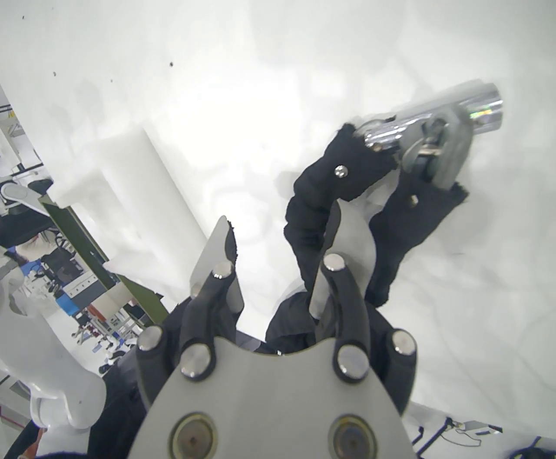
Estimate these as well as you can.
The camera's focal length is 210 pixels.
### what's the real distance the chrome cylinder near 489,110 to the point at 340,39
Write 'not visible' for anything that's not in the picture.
6.9 centimetres

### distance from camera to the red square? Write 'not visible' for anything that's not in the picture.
not visible

